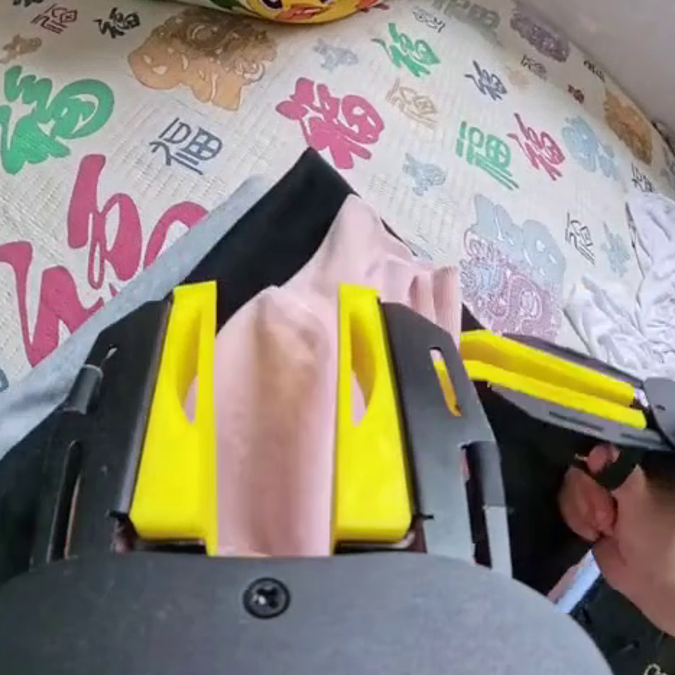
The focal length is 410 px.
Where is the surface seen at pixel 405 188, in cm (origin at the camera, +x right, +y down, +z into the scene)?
(8.0, -16.5, 43.8)

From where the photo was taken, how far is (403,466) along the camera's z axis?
0.257ft

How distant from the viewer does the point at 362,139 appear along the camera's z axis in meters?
0.434

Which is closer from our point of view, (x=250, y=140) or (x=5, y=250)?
(x=5, y=250)

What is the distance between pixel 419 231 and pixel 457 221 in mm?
59

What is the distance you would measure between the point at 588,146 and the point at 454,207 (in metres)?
0.411

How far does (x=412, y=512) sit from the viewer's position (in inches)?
2.81

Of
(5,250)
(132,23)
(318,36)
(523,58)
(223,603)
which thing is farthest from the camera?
(523,58)

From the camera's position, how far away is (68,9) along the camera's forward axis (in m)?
0.329

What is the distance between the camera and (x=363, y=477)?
75mm

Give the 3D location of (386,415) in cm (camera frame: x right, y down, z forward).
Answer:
(1.1, 1.7, 8.7)

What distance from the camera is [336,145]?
0.418m

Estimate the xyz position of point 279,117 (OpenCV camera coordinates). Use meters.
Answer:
(-0.059, -0.241, 0.402)

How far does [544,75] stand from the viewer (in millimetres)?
632

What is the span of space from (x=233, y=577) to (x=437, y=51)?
0.700 m

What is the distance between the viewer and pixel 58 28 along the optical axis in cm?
32.1

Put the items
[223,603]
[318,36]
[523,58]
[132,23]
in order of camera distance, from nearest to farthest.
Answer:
[223,603] → [132,23] → [318,36] → [523,58]

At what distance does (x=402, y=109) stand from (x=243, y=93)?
20.8 cm

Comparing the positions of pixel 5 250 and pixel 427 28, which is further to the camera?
pixel 427 28

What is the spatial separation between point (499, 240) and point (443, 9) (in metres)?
0.477

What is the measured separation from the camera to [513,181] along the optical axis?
512 millimetres

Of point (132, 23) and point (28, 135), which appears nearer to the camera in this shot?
point (28, 135)

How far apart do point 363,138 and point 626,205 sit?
0.529 metres
